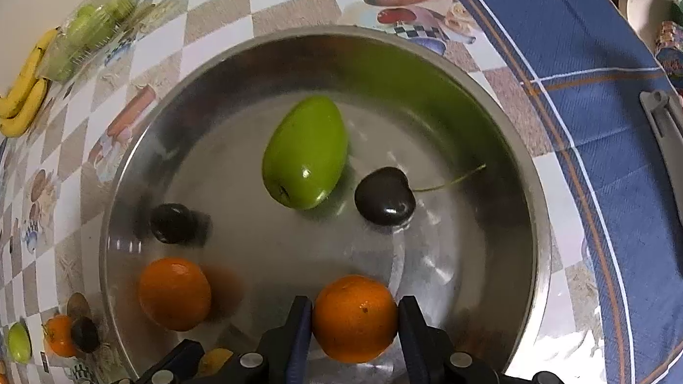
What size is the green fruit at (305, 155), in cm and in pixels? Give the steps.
Actual span ≈ 5.3 cm
Edge pixels: (280, 203), (335, 103)
Span in pixels = sqrt((335 - 280)^2 + (203 - 103)^2) = 114 px
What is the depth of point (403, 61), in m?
0.13
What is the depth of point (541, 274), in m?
0.10
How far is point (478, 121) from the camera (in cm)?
12.1
